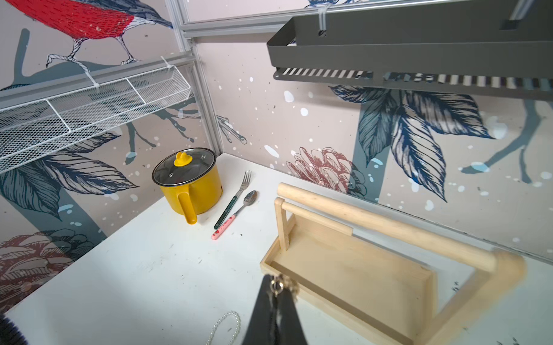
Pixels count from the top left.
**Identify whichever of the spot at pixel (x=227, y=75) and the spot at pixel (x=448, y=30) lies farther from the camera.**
The spot at pixel (x=227, y=75).

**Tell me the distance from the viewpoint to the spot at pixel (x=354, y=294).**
39.8cm.

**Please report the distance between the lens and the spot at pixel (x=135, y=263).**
48.8cm.

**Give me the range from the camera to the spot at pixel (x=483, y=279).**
19.4cm.

